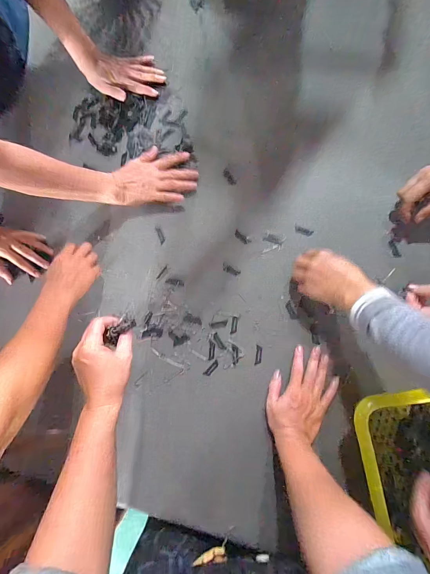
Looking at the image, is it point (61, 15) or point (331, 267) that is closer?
point (331, 267)

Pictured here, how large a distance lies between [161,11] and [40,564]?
944 millimetres

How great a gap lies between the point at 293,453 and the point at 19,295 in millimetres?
668

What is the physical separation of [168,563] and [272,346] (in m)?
0.37

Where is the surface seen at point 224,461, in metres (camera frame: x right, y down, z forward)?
(0.016, 0.295, 0.490)

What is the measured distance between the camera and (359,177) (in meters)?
0.53

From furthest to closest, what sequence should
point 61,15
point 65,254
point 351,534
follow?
point 61,15 > point 65,254 > point 351,534

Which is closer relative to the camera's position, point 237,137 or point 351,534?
point 351,534

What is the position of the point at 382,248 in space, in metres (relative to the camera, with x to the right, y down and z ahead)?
(0.302, -0.070, 0.522)

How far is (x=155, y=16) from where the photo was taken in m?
0.64

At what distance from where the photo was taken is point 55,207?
1.944 feet

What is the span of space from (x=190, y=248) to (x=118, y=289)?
159 millimetres

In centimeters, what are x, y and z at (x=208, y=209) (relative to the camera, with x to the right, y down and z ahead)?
(-1.2, -14.8, 55.6)

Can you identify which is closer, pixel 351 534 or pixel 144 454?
pixel 351 534

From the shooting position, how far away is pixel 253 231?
541mm

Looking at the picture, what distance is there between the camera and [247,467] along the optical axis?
0.49 metres

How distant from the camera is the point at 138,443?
51.4cm

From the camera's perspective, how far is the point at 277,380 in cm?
50.0

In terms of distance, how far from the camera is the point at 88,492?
0.32 meters

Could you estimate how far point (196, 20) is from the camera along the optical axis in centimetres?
62.3

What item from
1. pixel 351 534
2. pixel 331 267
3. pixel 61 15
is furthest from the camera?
pixel 61 15

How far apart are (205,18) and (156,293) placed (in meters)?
0.60

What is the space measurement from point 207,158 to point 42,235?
14.54 inches
